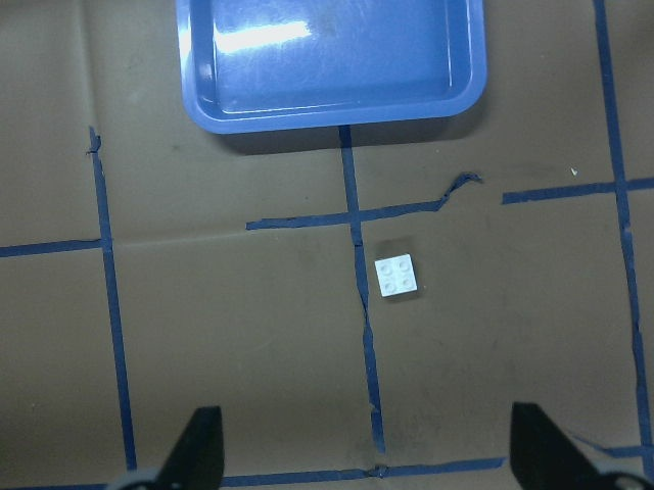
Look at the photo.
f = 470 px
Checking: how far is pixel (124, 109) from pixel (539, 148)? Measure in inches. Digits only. 15.3
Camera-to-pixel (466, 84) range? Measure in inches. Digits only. 15.7
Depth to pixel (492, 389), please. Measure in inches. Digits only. 16.9
